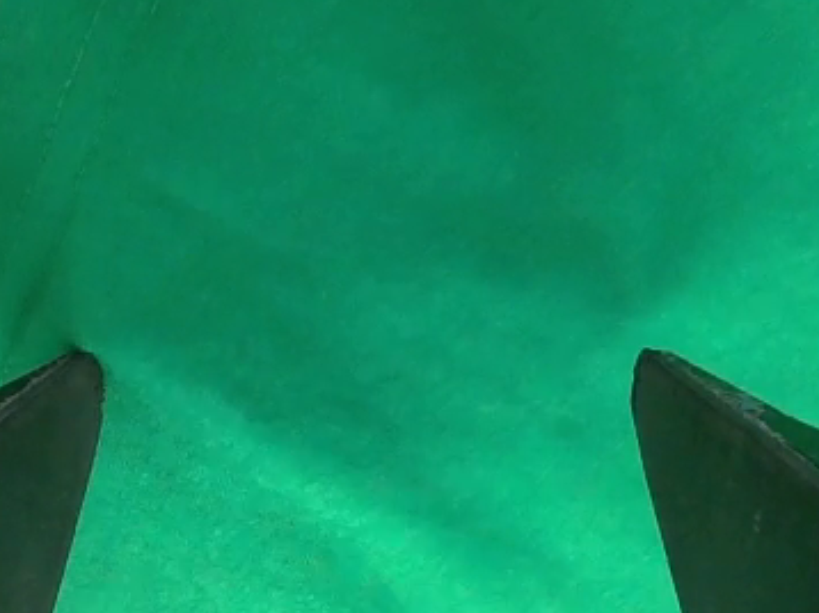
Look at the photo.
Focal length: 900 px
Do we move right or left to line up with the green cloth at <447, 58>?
Right
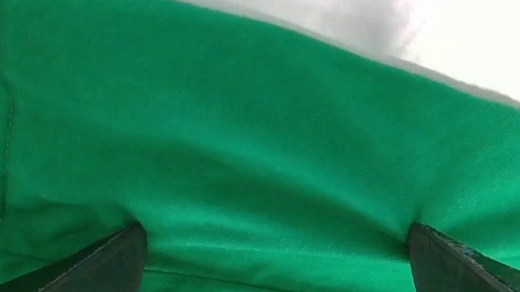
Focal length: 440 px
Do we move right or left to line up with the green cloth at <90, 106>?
Left
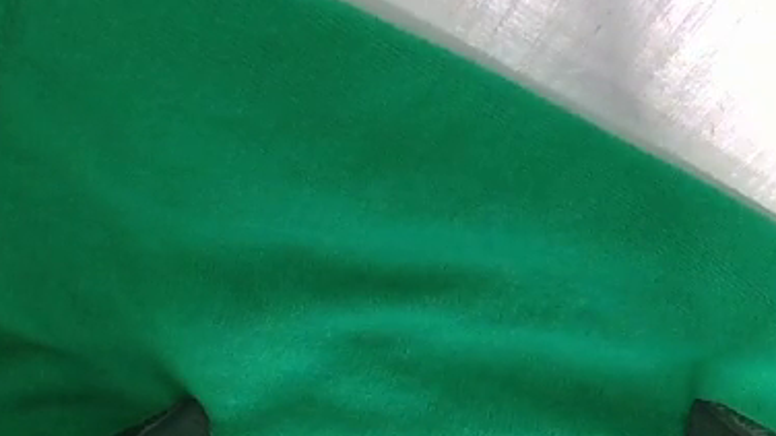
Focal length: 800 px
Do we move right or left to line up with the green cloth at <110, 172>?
Left
